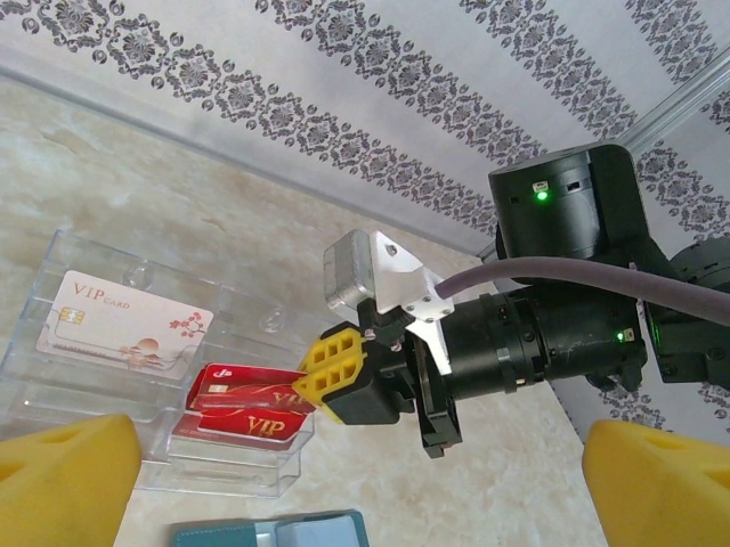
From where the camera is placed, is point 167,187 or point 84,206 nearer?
point 84,206

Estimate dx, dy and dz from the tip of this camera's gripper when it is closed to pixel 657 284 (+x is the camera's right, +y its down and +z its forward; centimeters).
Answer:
(8.3, -3.2, 3.0)

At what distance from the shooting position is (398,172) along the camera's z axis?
729 millimetres

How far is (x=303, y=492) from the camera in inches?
14.09

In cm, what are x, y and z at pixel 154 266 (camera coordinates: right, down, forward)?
(-18.2, -1.0, 40.1)

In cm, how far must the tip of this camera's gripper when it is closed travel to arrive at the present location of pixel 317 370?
19.3

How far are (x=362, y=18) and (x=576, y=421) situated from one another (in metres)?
0.733

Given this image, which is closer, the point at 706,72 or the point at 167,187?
the point at 167,187

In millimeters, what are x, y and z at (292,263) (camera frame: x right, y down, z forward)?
(-76, -16, 529)

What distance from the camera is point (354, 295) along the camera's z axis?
209mm

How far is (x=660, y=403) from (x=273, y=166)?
70.8 centimetres

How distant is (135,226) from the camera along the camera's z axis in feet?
1.359

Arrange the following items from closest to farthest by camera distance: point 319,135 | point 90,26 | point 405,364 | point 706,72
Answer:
1. point 405,364
2. point 90,26
3. point 319,135
4. point 706,72

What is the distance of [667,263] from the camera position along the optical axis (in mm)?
219

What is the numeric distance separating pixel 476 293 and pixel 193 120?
540 mm

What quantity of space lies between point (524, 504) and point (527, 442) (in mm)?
104

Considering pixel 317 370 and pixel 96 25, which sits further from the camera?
pixel 96 25

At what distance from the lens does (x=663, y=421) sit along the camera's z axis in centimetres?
70.3

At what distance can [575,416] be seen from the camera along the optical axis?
799 mm

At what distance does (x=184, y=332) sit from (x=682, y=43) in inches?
32.54

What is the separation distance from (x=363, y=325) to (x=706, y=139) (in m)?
0.816

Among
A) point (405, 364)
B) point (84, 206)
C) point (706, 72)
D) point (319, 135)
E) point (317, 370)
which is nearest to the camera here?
point (405, 364)

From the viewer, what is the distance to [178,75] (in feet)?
1.654

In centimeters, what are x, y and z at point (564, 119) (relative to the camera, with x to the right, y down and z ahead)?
(34.3, -26.3, 73.9)

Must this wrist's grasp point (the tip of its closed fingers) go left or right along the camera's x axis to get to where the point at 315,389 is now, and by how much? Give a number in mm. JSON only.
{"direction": "left", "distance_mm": 27}

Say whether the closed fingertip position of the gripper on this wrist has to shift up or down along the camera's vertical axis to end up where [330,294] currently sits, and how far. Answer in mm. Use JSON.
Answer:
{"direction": "up", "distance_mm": 26}

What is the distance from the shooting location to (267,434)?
1.085 feet
